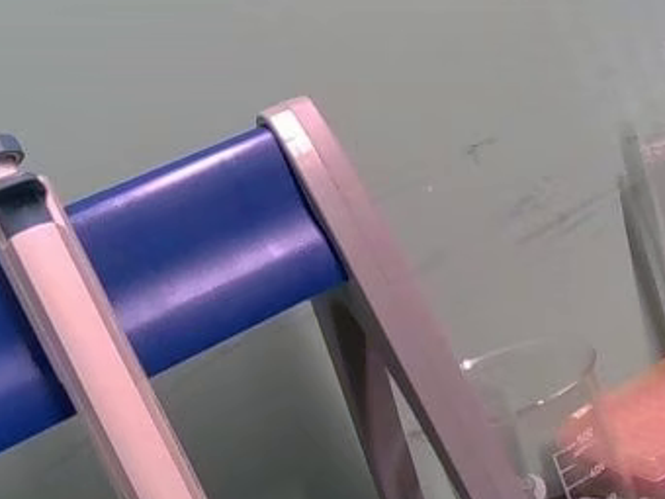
| est. distance point (626, 51) to point (478, 376) (centimetres) | 27 |
| point (145, 437) / point (14, 241) distance (centimetres) | 7 |
| shallower of point (478, 376) and point (14, 241) | point (14, 241) |
| point (386, 67) depth from viewpoint (centimetres) | 52 |
| point (333, 249) distance to camera (centimetres) | 31 |
| farther target (point (145, 437), point (235, 227)) | point (235, 227) |
| point (626, 51) camera depth (centimetres) | 58 |
